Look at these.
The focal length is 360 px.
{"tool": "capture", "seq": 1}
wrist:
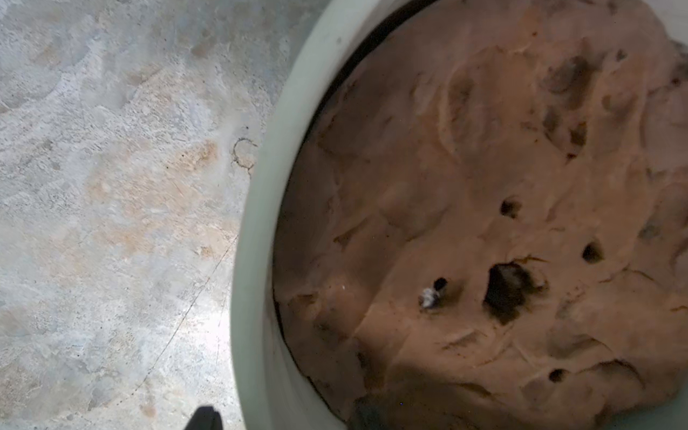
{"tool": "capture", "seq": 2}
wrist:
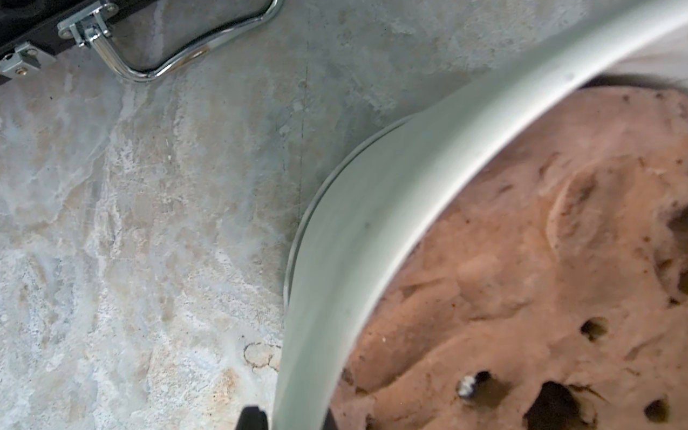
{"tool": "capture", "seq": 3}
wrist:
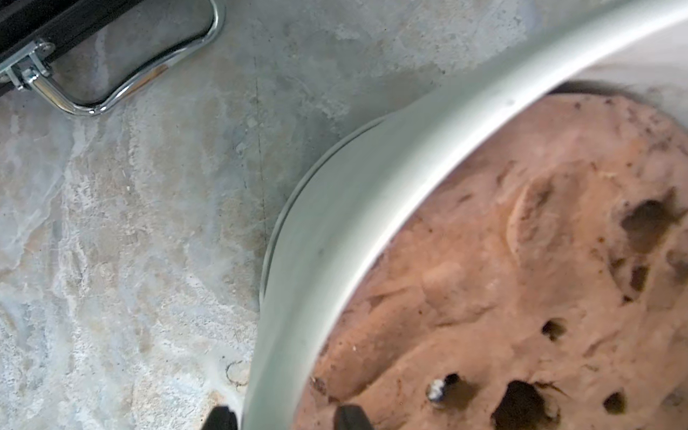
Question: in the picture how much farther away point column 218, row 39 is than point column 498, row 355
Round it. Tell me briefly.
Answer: Depth difference is 8 centimeters.

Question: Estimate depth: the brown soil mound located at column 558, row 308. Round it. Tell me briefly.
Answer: The brown soil mound located at column 558, row 308 sits about 13 centimeters away.

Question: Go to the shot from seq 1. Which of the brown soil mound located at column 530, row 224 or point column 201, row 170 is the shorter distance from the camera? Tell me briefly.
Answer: Pretty sure it's the brown soil mound located at column 530, row 224.

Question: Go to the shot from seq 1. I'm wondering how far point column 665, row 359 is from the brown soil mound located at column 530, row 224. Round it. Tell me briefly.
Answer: Best guess: 7 centimeters.

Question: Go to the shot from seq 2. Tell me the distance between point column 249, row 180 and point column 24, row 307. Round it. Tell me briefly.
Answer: About 17 centimeters.

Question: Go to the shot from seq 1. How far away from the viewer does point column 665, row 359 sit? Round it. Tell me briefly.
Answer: Its depth is about 15 centimeters.

